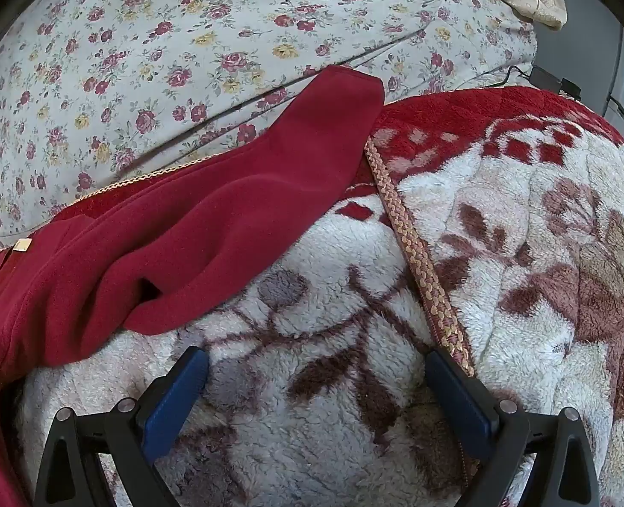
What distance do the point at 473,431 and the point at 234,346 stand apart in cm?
10.1

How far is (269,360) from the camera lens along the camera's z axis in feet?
0.338

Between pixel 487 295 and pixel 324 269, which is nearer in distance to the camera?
pixel 487 295

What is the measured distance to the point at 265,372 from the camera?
0.324 feet

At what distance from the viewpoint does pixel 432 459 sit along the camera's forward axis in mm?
69

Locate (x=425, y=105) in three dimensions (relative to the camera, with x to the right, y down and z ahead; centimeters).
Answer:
(11.1, -15.0, 21.5)

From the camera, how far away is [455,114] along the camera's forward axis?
0.651 feet

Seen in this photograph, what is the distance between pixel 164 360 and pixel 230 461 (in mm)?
56

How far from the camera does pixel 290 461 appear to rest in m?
0.072

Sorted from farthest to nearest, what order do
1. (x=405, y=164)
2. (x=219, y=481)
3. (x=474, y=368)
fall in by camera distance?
(x=405, y=164)
(x=474, y=368)
(x=219, y=481)

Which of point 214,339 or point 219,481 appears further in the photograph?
point 214,339

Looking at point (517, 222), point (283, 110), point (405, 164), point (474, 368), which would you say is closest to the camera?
point (474, 368)

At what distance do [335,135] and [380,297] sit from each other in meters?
0.169

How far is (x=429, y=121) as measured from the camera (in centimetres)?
20.6

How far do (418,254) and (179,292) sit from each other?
0.412ft

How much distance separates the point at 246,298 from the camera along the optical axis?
4.98 inches

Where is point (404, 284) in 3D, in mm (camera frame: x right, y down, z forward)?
(49, 16, 133)

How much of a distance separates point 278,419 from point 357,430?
0.099ft

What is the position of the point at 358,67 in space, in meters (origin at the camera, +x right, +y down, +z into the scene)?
(0.051, -0.213, 0.241)

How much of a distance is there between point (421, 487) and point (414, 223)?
14.4cm

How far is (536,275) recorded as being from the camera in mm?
108

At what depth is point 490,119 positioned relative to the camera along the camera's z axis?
0.182m

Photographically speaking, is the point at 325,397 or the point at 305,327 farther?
the point at 305,327
